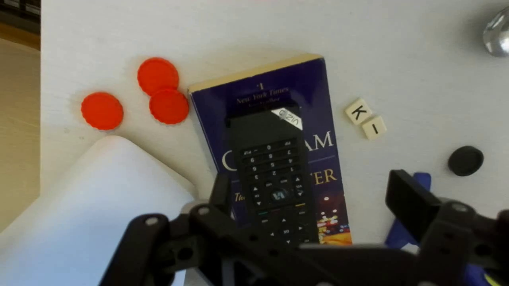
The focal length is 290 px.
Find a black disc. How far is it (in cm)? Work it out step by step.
Pixel: (466, 160)
Edges: (453, 172), (477, 149)
Apparent size = √((477 - 453)² + (172 - 149)²) = 33 px
Actual size ≈ 3.2 cm
Distance from the camera = focal length · actual size / apparent size = 290 · 3.2 / 33 = 28.1 cm
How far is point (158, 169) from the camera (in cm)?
24.7
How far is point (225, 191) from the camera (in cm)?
13.2
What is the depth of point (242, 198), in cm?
26.4
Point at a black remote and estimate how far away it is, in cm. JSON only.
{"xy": [273, 171], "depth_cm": 22.4}
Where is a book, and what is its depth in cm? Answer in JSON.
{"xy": [326, 165], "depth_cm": 25.6}
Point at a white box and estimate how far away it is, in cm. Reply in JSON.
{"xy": [131, 203], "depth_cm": 19.1}
